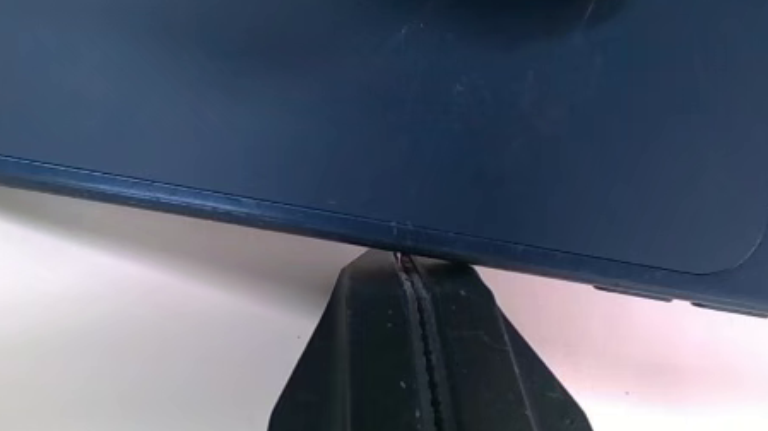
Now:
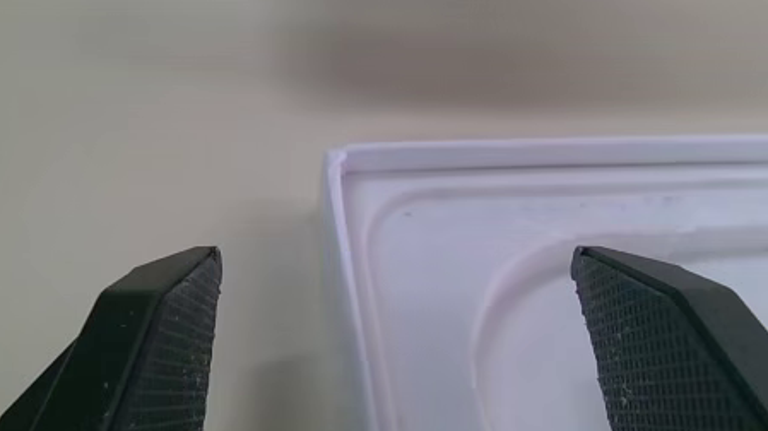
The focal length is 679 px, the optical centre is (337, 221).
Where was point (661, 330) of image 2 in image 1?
on the gripper
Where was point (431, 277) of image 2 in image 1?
out of view
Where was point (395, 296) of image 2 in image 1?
out of view
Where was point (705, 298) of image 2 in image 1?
on the gripper
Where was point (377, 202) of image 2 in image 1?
out of view
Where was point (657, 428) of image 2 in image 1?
on the gripper
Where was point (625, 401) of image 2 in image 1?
on the gripper
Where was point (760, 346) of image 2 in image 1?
on the gripper
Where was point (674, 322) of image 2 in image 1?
on the gripper
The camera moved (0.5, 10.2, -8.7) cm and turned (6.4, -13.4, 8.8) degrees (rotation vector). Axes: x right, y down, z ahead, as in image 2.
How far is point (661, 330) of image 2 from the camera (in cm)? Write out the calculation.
Same point in image 1: it moves with the camera, so can't triangulate
Depth ≈ 7.8 cm
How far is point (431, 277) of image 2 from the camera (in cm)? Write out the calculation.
Same point in image 1: out of view, so can't triangulate
Depth ≈ 14.2 cm
